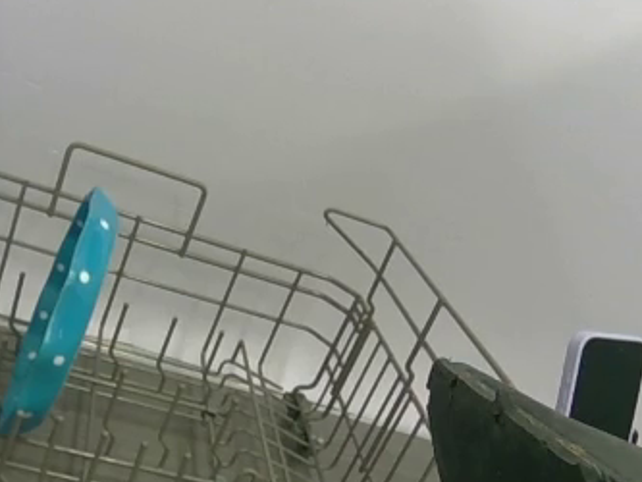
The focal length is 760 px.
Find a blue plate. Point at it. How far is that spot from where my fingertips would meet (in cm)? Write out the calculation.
Where the fingertips would meet: at (208, 376), depth ≈ 14.9 cm
Blue plate: at (56, 313), depth ≈ 47.8 cm
Ahead = object depth − fingertip depth = 47.8 − 14.9 = 32.9 cm
Right of the fingertips ≈ -10.3 cm
Down from the fingertips ≈ 0.0 cm
Distance = √(ahead² + right² + down²) = √(32.9² + (-10.3)² + 0.0²) = 34.5 cm
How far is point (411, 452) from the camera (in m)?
0.83
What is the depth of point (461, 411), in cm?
13.2
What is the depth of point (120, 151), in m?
0.72
